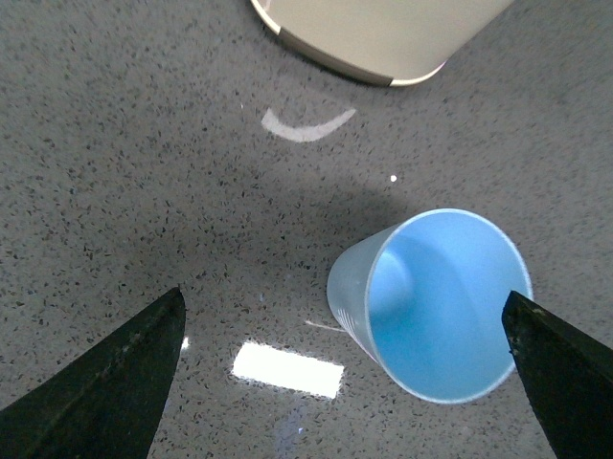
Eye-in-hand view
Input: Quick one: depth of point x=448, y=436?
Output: 23.7 cm
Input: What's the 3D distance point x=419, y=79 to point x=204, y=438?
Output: 23.6 cm
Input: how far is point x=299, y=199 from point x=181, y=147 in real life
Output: 7.1 cm
